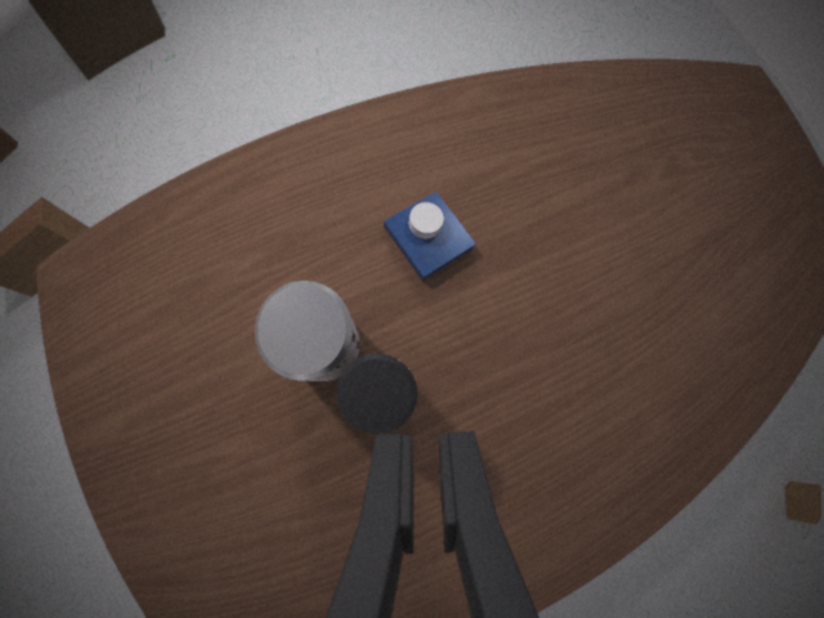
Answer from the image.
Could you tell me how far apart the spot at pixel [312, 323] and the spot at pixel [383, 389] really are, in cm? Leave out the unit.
7.3
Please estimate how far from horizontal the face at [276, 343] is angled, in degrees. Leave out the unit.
0
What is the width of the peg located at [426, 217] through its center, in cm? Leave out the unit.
3.4
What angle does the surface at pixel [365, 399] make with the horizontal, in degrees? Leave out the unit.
0
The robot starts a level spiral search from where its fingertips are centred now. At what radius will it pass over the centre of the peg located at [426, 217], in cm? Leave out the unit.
18.5
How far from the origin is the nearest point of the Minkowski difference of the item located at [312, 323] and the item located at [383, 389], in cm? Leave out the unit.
0.8
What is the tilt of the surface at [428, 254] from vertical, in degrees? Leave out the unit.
90
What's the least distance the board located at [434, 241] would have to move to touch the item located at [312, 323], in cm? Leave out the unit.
8.3
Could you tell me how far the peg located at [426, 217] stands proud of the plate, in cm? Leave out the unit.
1.6
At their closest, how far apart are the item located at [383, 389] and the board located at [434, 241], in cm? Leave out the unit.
9.3
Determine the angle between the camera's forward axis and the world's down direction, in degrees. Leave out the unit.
12
